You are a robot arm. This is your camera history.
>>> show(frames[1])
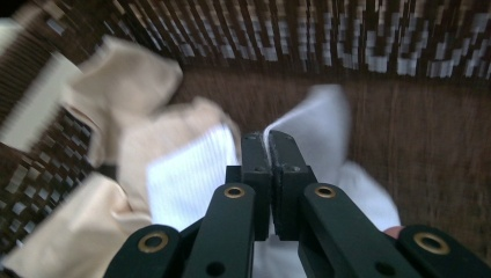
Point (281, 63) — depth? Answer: 26.0 centimetres
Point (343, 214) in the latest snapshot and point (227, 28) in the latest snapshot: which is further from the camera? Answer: point (227, 28) in the latest snapshot
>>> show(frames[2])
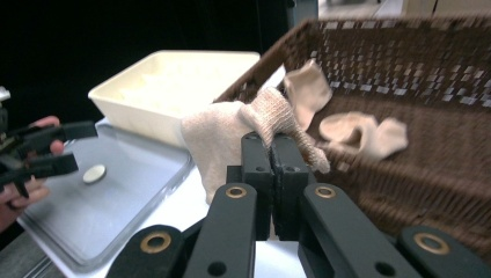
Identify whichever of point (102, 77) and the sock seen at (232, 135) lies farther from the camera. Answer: point (102, 77)
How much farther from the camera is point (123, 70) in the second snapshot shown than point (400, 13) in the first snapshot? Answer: 104.4 centimetres
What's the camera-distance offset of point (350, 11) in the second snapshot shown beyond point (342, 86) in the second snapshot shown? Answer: 222.4 centimetres
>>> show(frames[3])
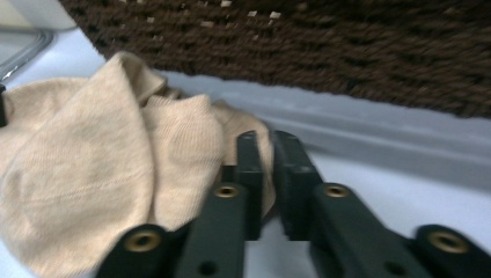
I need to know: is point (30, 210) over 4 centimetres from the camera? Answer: yep
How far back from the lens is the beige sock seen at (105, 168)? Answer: 9.5 centimetres
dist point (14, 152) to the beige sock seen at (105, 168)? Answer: 8.3 centimetres
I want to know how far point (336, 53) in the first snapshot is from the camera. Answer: 23.3 centimetres
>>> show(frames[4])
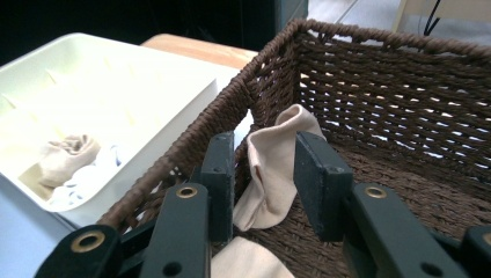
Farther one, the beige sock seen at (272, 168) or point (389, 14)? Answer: point (389, 14)
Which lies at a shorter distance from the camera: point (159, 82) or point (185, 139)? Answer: point (185, 139)
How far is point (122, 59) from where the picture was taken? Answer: 35.9 centimetres
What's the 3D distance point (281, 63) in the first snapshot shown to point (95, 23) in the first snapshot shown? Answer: 17.6 centimetres
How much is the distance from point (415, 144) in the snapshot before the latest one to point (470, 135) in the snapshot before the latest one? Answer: 2.4 centimetres
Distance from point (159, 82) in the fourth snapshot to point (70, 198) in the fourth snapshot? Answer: 20.1 centimetres
